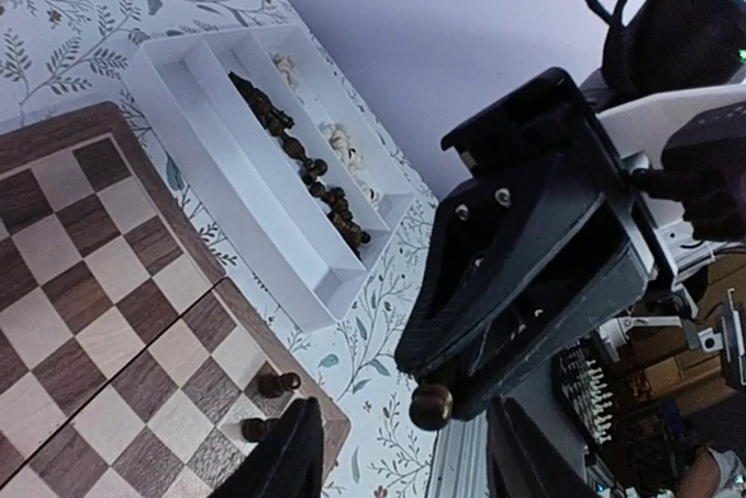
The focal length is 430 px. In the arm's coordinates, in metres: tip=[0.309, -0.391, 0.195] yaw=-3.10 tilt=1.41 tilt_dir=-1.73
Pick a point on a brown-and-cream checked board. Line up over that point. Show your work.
Brown-and-cream checked board: pixel (131, 362)
Going straight down, the gripper lands at: (144, 461)
Error right in the image ~ -0.023 m
Error up in the image ~ 0.046 m
Image right, in the arm's axes = (cos(yaw), sin(yaw)) = (cos(-3.10), sin(-3.10)) = (-0.999, -0.042)
Image up, in the arm's axes = (-sin(yaw), cos(yaw)) = (0.042, -0.999)
Move = error right * image right + error up * image up = -0.023 * (-0.999, -0.042) + 0.046 * (0.042, -0.999) = (0.025, -0.045) m
Goal = tip + move = (0.309, -0.391) + (0.025, -0.045) = (0.334, -0.436) m
Distance to move = sqrt(0.025**2 + (-0.045)**2) = 0.051 m
Lined up already (within 0.02 m)? 0.051 >= 0.02, so no
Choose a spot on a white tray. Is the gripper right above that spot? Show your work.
White tray: pixel (264, 232)
Going straight down, the gripper lands at: (144, 461)
Error right in the image ~ 0.024 m
Error up in the image ~ 0.175 m
Image right, in the arm's axes = (cos(yaw), sin(yaw)) = (cos(-3.10), sin(-3.10)) = (-0.999, -0.042)
Image up, in the arm's axes = (-sin(yaw), cos(yaw)) = (0.042, -0.999)
Move = error right * image right + error up * image up = 0.024 * (-0.999, -0.042) + 0.175 * (0.042, -0.999) = (-0.017, -0.176) m
Goal = tip + move = (0.309, -0.391) + (-0.017, -0.176) = (0.292, -0.567) m
Distance to move = sqrt((-0.017)**2 + (-0.176)**2) = 0.177 m
Lined up (within 0.02 m)? 0.177 >= 0.02, so no
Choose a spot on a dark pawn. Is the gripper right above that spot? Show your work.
Dark pawn: pixel (273, 385)
Going straight down, the gripper lands at: (144, 461)
Error right in the image ~ 0.060 m
Error up in the image ~ 0.071 m
Image right, in the arm's axes = (cos(yaw), sin(yaw)) = (cos(-3.10), sin(-3.10)) = (-0.999, -0.042)
Image up, in the arm's axes = (-sin(yaw), cos(yaw)) = (0.042, -0.999)
Move = error right * image right + error up * image up = 0.060 * (-0.999, -0.042) + 0.071 * (0.042, -0.999) = (-0.057, -0.073) m
Goal = tip + move = (0.309, -0.391) + (-0.057, -0.073) = (0.252, -0.464) m
Distance to move = sqrt((-0.057)**2 + (-0.073)**2) = 0.093 m
Lined up (within 0.02 m)? 0.093 >= 0.02, so no
